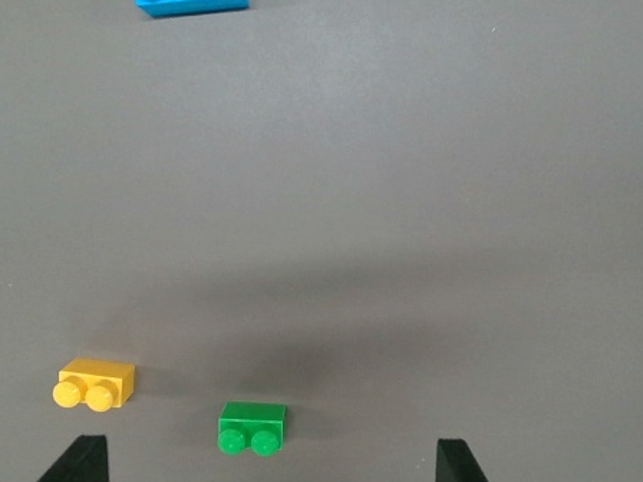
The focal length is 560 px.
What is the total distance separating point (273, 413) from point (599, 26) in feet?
1.58

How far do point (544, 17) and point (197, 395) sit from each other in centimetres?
50.0

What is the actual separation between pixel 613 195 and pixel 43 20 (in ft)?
1.86

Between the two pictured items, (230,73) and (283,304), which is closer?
(230,73)

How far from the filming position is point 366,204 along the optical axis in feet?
1.78

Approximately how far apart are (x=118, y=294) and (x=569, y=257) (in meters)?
0.45

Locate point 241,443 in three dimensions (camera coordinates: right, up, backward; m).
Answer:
(-0.076, -0.193, -0.526)

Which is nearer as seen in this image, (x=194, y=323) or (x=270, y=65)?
(x=270, y=65)

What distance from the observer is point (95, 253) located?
1.804 ft

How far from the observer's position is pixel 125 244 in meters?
0.55

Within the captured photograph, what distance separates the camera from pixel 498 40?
51.6cm

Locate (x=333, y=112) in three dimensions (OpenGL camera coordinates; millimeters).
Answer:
(11, 122, -527)

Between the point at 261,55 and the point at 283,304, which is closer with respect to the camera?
the point at 261,55

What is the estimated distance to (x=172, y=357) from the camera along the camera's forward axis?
22.36 inches

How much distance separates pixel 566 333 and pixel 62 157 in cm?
53.0

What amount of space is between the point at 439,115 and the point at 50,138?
375 millimetres

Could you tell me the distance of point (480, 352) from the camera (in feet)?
1.86

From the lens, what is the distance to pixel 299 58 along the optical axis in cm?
51.9

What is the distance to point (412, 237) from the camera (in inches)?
21.53

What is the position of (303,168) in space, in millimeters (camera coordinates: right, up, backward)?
(-18, 70, -536)

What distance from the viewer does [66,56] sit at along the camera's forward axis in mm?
519
